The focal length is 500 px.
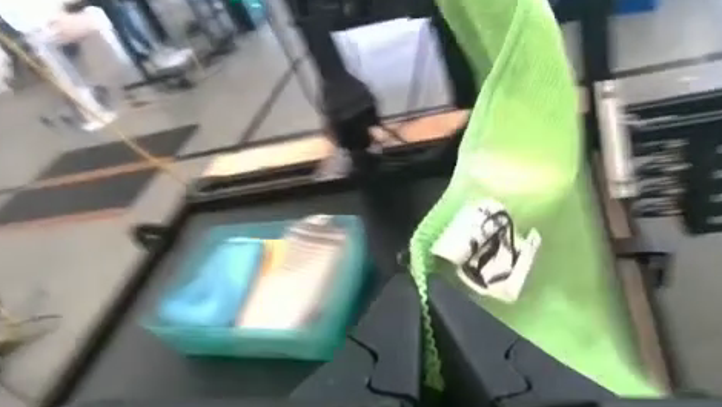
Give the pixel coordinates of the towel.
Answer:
[532,163]

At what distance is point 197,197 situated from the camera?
947mm

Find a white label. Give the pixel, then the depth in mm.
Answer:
(484, 246), 116 mm

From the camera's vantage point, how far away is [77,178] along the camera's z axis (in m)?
3.665

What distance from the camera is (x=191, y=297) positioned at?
65.5 centimetres

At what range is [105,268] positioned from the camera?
2631 mm

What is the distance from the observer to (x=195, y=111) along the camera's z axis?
3862 mm

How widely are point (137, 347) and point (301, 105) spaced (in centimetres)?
275.3

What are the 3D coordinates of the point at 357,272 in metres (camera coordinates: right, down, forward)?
(-0.005, 0.088, 0.630)

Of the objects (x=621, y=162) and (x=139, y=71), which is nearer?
(x=621, y=162)

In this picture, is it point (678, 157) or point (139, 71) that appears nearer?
point (678, 157)

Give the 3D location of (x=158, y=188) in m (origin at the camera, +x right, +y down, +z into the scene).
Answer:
(-1.268, -0.095, 3.156)

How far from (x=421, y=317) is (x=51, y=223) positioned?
12.311 ft

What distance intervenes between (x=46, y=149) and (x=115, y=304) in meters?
4.306

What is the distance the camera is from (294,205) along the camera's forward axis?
849mm

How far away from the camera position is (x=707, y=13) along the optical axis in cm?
250.9

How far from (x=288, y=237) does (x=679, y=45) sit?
2505 mm

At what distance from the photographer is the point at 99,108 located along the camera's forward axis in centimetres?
434.8

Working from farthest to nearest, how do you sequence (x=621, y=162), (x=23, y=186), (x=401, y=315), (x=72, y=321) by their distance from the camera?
1. (x=23, y=186)
2. (x=72, y=321)
3. (x=621, y=162)
4. (x=401, y=315)
